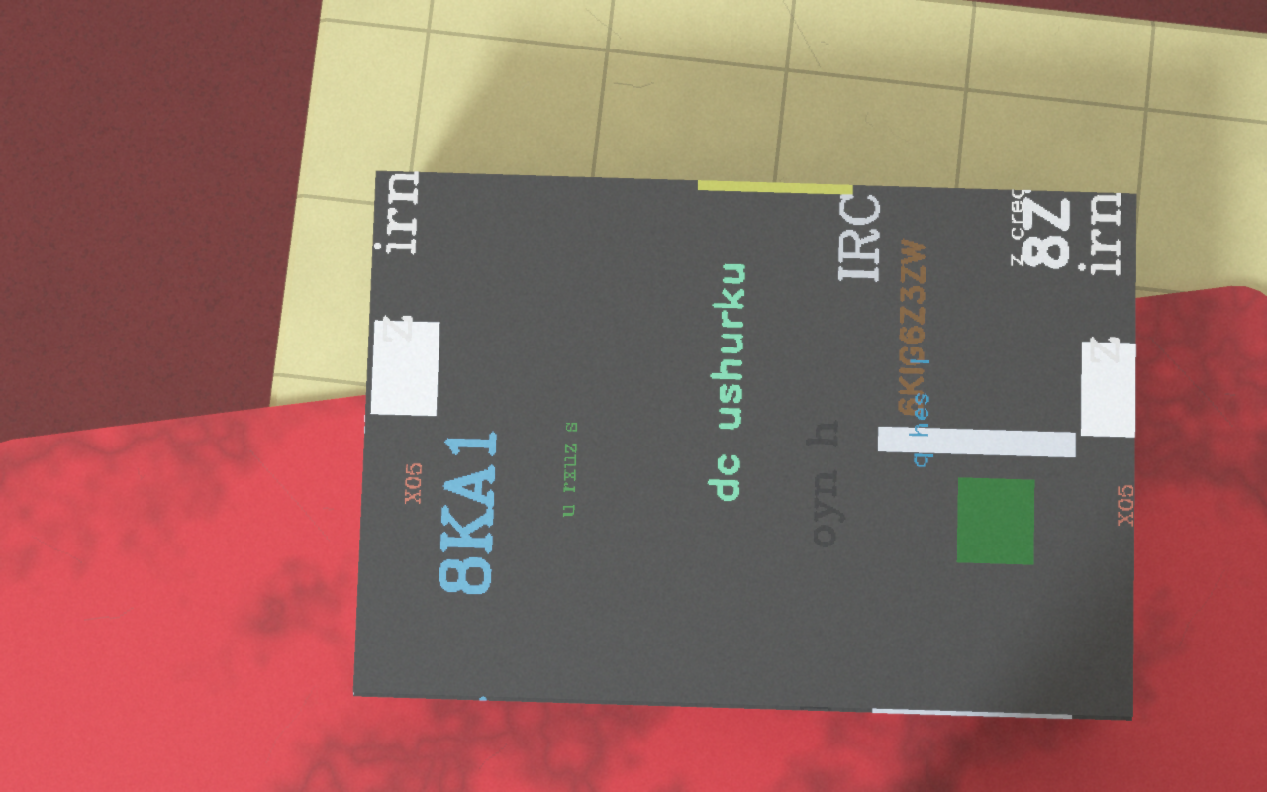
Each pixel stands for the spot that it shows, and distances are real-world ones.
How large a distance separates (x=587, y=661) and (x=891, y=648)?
0.072 metres

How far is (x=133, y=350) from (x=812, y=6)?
776 mm

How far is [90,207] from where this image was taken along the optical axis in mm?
1258

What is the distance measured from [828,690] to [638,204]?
4.90 inches

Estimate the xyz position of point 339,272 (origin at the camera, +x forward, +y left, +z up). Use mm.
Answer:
(548, 76, 32)

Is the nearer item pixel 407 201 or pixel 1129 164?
pixel 407 201

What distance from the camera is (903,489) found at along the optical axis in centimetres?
50.7

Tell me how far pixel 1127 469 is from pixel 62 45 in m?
0.915

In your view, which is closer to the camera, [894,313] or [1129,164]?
[894,313]

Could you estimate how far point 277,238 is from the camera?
1.256 m

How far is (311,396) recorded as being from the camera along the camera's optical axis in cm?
54.4

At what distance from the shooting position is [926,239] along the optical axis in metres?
0.513

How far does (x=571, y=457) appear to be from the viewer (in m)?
0.508

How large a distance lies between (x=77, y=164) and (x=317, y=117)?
75.3cm

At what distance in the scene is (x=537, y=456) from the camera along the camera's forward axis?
0.508m

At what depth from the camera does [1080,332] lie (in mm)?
511

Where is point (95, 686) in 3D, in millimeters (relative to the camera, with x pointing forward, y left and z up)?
(535, 135, -73)

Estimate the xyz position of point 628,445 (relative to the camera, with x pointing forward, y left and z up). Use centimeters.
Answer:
(50.8, 0.1, -1.2)

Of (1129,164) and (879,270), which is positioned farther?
(1129,164)

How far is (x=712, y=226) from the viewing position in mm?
513

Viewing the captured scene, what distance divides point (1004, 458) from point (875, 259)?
0.186 ft
